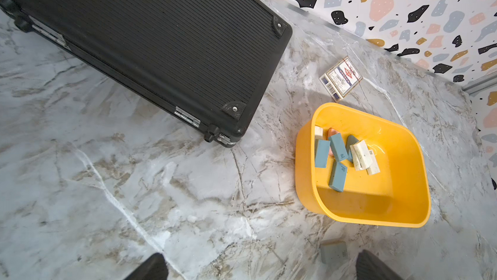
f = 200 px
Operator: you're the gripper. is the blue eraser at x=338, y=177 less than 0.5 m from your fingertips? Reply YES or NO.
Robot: YES
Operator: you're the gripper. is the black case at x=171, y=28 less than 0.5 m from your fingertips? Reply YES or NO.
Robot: YES
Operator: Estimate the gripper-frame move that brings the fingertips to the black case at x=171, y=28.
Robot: left by 0.108 m; up by 0.101 m; forward by 0.211 m
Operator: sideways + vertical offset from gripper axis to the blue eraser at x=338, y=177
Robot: right by 0.130 m; down by 0.104 m
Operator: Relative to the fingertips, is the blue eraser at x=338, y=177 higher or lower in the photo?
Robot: higher
